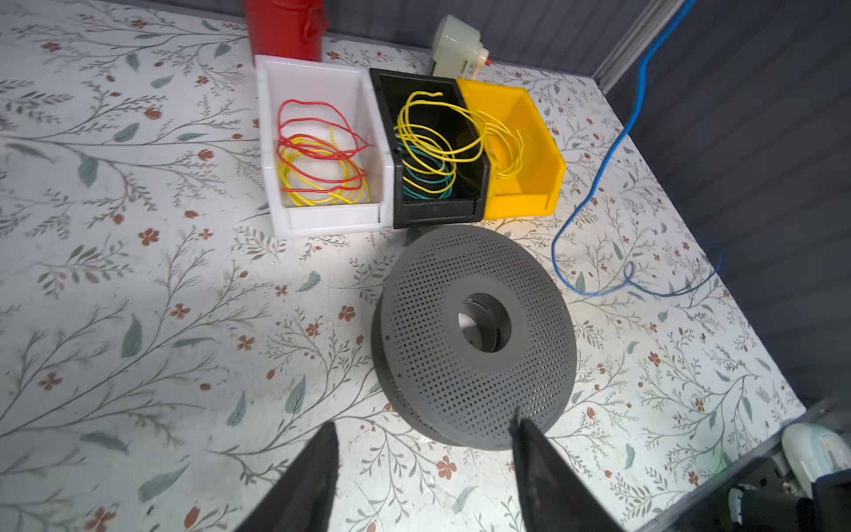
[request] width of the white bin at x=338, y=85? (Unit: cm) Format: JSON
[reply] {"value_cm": 12}
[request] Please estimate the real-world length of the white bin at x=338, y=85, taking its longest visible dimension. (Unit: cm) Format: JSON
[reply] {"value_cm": 19}
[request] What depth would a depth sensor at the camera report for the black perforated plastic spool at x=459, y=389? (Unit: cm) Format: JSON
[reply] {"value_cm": 25}
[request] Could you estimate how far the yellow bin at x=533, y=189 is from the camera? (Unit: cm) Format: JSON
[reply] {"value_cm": 45}
